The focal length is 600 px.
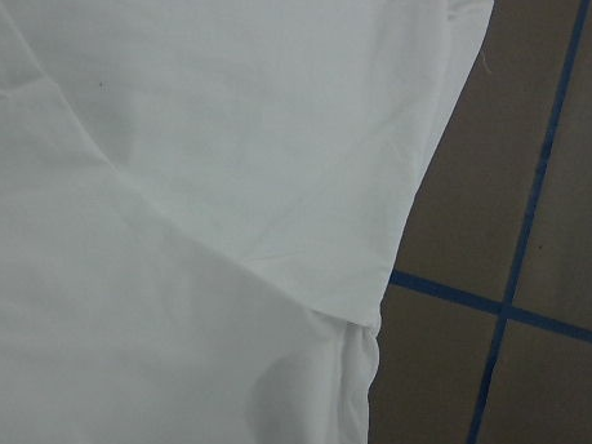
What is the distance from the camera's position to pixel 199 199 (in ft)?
1.105

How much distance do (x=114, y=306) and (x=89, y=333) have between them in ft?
0.060

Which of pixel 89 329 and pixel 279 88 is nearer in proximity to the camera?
pixel 89 329

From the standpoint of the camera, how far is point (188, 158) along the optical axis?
0.332m

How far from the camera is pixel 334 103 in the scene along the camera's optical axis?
0.378 metres

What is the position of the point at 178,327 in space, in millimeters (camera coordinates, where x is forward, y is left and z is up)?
(337, 66, -59)

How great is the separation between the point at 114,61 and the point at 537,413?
0.427 metres

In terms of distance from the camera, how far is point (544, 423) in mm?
512

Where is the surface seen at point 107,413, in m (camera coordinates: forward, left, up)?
(0.321, 0.101, -0.103)

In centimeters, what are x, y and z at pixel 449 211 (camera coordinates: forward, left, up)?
(43.8, -11.0, 0.8)

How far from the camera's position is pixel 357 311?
39.0cm

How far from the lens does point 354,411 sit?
39.9 centimetres

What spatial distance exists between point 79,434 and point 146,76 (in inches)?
7.58

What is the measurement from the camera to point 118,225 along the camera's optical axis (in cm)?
31.5

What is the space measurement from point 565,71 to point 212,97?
309 millimetres

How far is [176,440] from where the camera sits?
34.2 cm

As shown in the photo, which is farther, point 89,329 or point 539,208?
point 539,208

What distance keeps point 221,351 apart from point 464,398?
0.210 m

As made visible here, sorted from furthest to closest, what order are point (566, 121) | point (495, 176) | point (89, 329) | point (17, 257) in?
point (566, 121) → point (495, 176) → point (89, 329) → point (17, 257)

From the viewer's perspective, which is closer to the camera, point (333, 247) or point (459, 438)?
point (333, 247)

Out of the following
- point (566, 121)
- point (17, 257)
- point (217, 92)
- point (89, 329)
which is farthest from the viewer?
point (566, 121)

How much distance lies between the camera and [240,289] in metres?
0.355

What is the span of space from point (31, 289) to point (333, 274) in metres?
0.178
